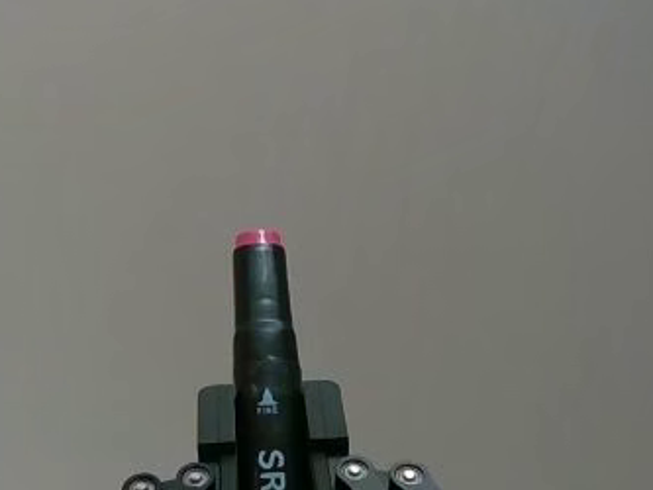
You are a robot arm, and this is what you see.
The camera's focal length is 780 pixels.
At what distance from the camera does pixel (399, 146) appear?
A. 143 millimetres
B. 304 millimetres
B
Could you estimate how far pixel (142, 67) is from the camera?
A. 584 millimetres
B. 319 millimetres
B
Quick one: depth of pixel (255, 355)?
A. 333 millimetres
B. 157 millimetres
B
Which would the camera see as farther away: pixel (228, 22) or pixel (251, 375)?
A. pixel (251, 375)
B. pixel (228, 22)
B
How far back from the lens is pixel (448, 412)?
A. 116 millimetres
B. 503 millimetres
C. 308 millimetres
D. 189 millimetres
C
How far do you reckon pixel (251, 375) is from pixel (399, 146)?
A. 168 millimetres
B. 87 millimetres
A
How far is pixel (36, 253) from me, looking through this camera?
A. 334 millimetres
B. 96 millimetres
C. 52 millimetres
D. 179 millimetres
A
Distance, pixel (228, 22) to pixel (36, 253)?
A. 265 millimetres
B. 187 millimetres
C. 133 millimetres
C
